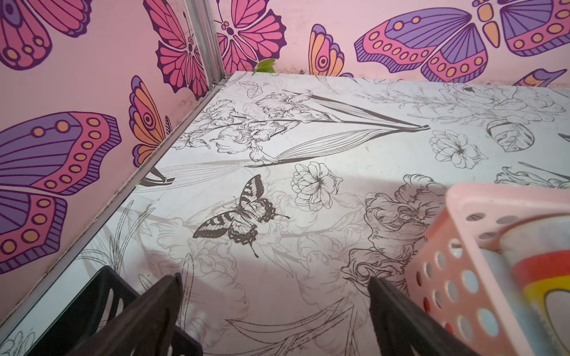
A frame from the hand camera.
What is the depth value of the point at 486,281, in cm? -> 7.4 cm.
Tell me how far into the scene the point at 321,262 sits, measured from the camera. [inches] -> 6.5 in.
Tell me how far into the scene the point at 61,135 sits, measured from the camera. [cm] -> 22.4 cm.
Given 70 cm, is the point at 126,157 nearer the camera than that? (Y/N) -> Y.
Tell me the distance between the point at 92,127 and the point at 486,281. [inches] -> 14.7 in.
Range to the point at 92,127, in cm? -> 25.5 cm.
